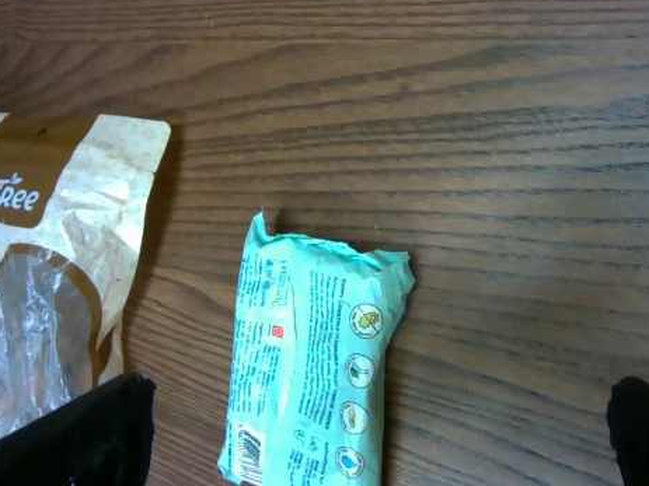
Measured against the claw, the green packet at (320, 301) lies left.
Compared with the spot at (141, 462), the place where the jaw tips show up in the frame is higher.
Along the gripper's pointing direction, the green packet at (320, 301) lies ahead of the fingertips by 3.0 in.
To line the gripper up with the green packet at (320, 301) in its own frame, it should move 1.1 in to the left and 1.0 in down.
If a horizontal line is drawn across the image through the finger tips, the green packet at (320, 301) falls above it.
